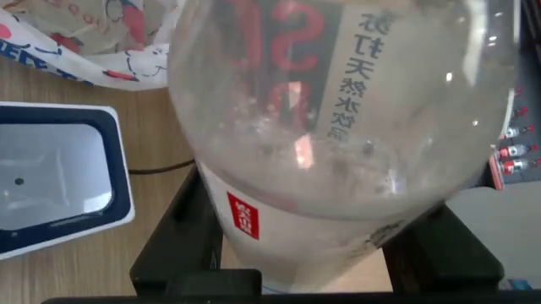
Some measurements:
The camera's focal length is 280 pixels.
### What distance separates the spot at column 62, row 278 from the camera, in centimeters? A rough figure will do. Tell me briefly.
21 cm from the camera.

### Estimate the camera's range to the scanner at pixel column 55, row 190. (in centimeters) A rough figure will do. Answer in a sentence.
It's about 17 cm away.

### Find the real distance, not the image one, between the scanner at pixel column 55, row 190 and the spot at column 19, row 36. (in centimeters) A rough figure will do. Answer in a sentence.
I get 10 cm.

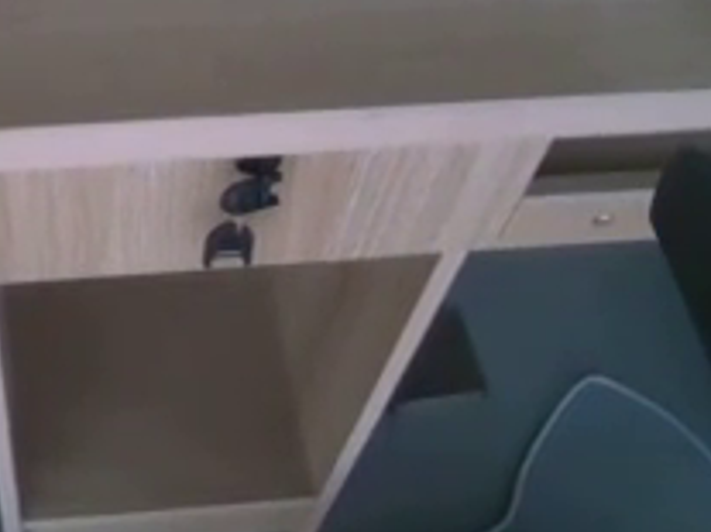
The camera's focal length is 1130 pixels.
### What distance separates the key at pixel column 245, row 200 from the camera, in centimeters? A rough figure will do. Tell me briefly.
54 cm from the camera.

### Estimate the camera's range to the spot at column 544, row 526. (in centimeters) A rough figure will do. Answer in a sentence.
It's about 120 cm away.

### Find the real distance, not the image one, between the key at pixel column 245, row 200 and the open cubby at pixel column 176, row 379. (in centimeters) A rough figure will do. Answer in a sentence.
I get 55 cm.

